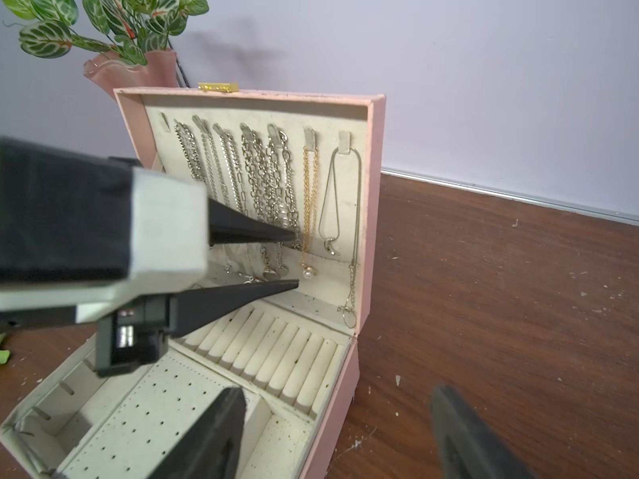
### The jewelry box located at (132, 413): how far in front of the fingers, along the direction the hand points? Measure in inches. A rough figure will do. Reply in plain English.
The gripper's remaining advance to be level with the jewelry box is 3 inches.

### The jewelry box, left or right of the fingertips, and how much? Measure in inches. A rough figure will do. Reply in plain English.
I need to move sideways to line up with the jewelry box, and the move is 6 inches left.

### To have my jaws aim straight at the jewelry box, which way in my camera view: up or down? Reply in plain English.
Pointing the TCP at the jewelry box means moving it in the image down.

